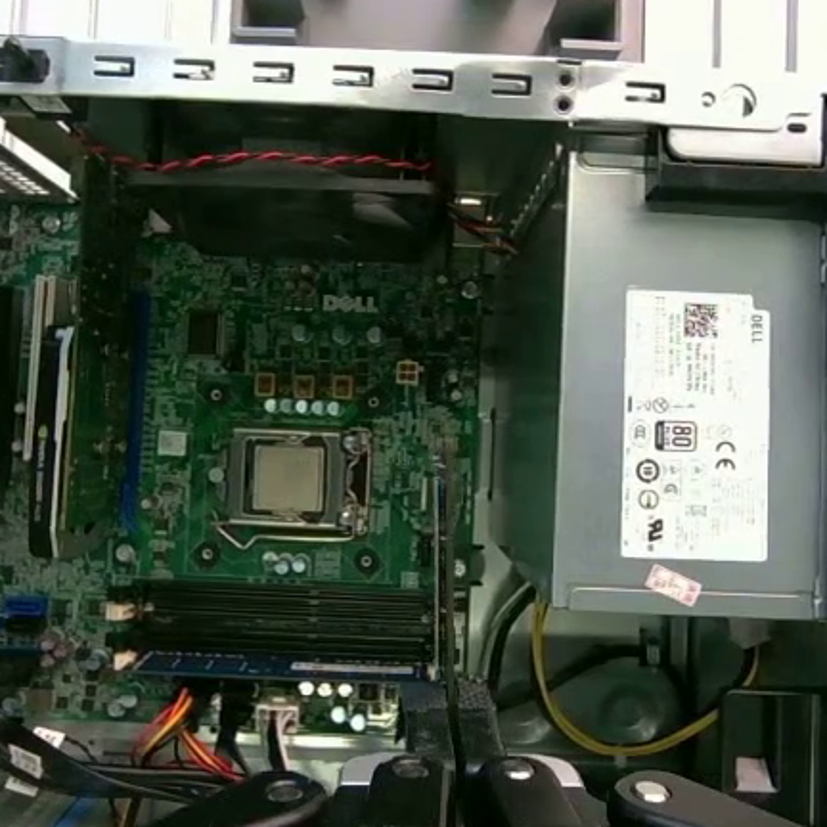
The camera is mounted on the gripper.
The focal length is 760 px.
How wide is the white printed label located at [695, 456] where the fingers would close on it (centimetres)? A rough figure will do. 4 cm
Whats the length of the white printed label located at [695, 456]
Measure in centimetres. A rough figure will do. 8 cm
